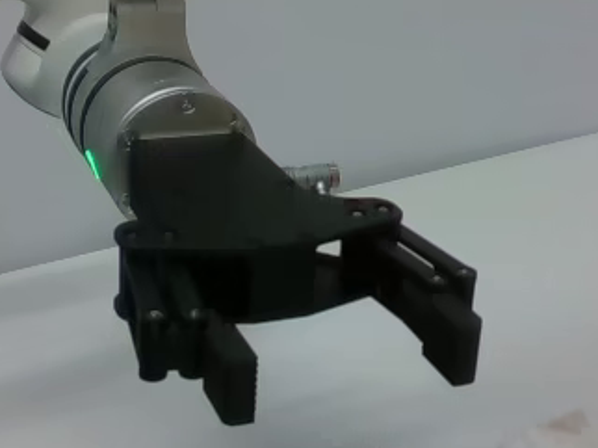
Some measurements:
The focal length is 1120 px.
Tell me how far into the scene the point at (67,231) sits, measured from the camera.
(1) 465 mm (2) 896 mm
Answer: (2) 896 mm
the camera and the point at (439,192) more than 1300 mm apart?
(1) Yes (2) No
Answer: (2) No
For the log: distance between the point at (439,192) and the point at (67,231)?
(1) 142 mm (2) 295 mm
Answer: (2) 295 mm
